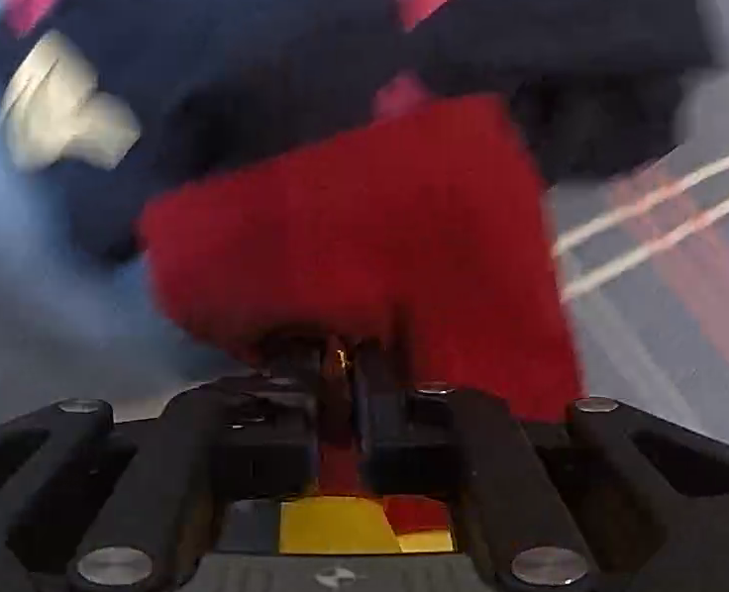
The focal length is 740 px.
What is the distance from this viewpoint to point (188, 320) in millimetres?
125

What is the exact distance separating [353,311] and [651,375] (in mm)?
86

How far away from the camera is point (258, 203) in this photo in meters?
0.12

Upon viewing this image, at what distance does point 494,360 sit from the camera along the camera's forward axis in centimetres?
13.0

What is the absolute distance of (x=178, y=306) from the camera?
0.408 ft

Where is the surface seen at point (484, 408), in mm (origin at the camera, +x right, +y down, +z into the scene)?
(15, 15, 93)

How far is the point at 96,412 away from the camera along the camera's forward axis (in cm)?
8.6

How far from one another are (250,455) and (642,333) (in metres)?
0.12

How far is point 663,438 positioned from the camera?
0.268 feet

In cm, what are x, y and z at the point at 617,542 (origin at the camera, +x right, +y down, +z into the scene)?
(2.7, 2.7, 7.2)

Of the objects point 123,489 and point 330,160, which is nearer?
point 123,489

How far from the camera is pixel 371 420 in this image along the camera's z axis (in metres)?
0.10

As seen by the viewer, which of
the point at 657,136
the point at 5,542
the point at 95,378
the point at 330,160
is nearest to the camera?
the point at 5,542

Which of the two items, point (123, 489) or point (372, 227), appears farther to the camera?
point (372, 227)

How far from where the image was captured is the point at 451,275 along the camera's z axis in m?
0.13

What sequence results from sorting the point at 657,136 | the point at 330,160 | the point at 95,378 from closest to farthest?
1. the point at 330,160
2. the point at 95,378
3. the point at 657,136

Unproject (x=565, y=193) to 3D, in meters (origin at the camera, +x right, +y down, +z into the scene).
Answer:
(0.053, -0.026, 0.186)

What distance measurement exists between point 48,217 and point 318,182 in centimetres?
8.5

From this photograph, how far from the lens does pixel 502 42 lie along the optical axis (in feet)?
0.61

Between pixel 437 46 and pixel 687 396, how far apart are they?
111mm

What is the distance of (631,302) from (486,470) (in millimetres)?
116

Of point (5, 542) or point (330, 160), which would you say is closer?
point (5, 542)
